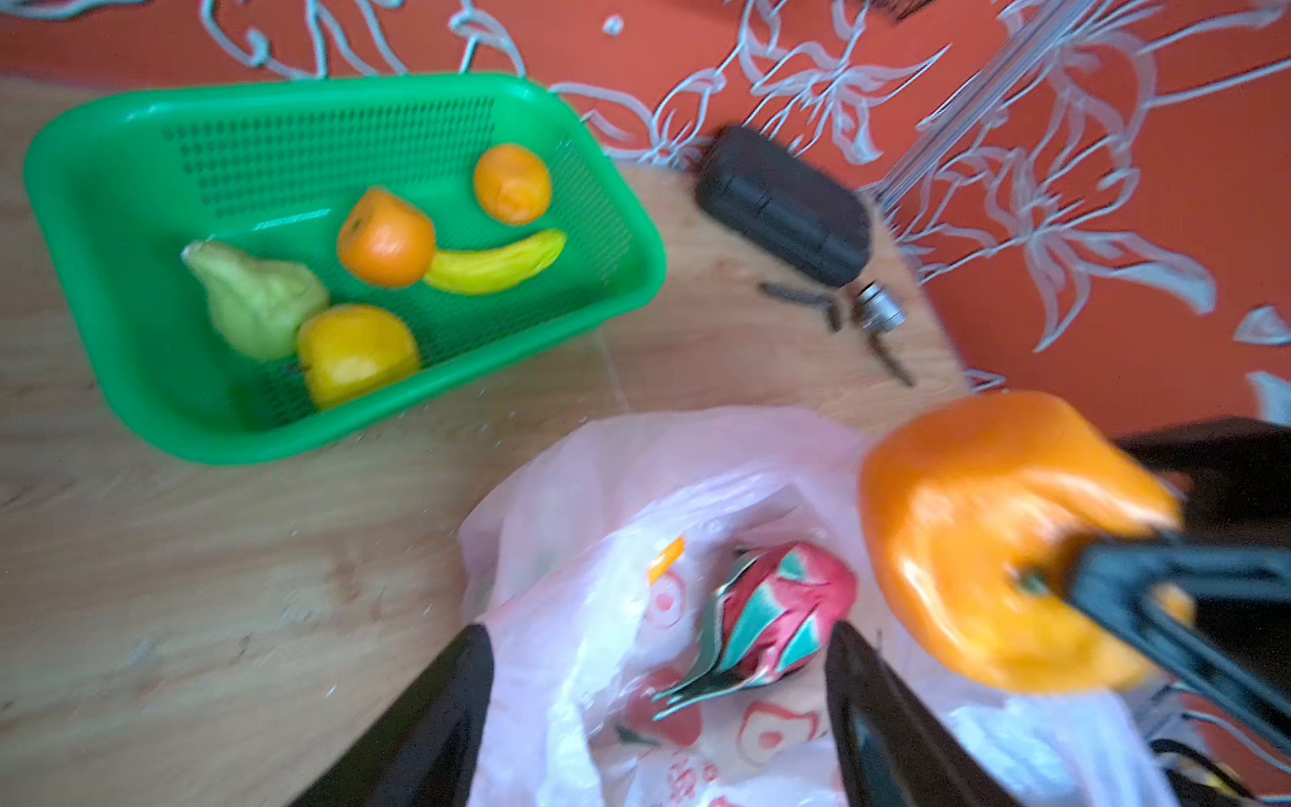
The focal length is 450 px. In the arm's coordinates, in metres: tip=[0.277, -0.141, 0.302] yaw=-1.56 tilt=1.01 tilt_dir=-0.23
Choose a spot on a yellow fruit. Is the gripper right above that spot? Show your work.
Yellow fruit: pixel (356, 343)
Going straight down, the gripper lands at: (556, 652)
Error right in the picture ≈ -0.132 m
Error up in the picture ≈ 0.172 m
Picture right, in the arm's axes = (cos(yaw), sin(yaw)) = (cos(-1.56), sin(-1.56)) = (0.011, -1.000)
Picture up, in the arm's axes = (-sin(yaw), cos(yaw)) = (1.000, 0.011)
Move = error right × picture right + error up × picture up = -0.132 × (0.011, -1.000) + 0.172 × (1.000, 0.011) = (0.171, 0.134) m
Target = tip + move = (0.277, -0.141) + (0.171, 0.134) = (0.448, -0.007) m
Length of the move = √(0.171² + 0.134²) = 0.217 m
Lined up (within 0.02 m)? 0.217 ≥ 0.02, so no
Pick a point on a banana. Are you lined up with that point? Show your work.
Banana: pixel (491, 270)
Going straight down, the gripper lands at: (556, 652)
Error right in the picture ≈ -0.061 m
Error up in the picture ≈ 0.292 m
Picture right, in the arm's axes = (cos(yaw), sin(yaw)) = (cos(-1.56), sin(-1.56)) = (0.011, -1.000)
Picture up, in the arm's axes = (-sin(yaw), cos(yaw)) = (1.000, 0.011)
Move = error right × picture right + error up × picture up = -0.061 × (0.011, -1.000) + 0.292 × (1.000, 0.011) = (0.291, 0.064) m
Target = tip + move = (0.277, -0.141) + (0.291, 0.064) = (0.568, -0.077) m
Length of the move = √(0.291² + 0.064²) = 0.298 m
Lined up (within 0.02 m)? 0.298 ≥ 0.02, so no
